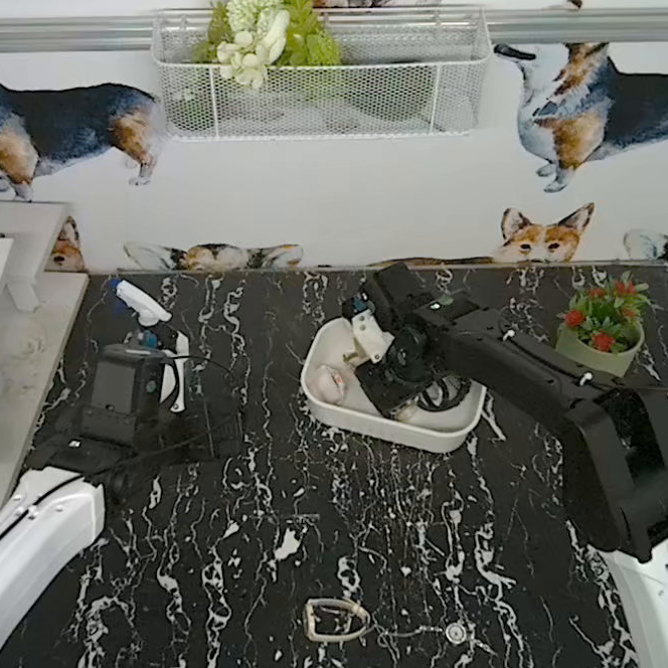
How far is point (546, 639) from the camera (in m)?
0.861
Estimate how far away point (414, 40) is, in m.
0.940
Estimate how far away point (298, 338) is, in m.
1.155
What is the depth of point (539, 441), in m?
1.039
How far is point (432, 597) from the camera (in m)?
0.897
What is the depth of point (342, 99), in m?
0.968
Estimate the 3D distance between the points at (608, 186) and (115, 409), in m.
0.868
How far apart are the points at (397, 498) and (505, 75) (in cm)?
58.1
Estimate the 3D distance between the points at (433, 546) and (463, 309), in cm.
33.1
